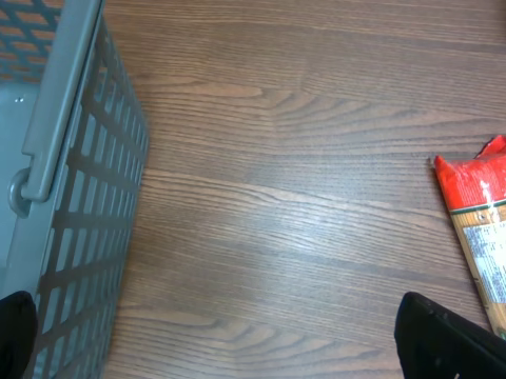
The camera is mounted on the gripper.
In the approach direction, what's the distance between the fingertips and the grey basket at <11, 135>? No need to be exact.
14 inches
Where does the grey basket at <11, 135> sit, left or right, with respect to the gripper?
left
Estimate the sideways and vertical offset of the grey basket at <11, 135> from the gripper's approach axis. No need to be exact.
left 10 inches / down 2 inches
